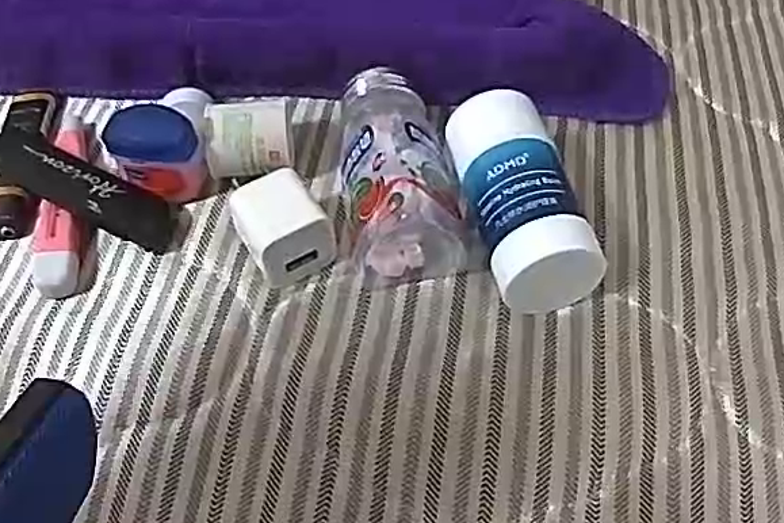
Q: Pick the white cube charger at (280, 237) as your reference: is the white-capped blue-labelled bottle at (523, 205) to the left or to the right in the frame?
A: right
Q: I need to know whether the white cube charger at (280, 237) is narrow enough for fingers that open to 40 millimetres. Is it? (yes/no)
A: Yes.
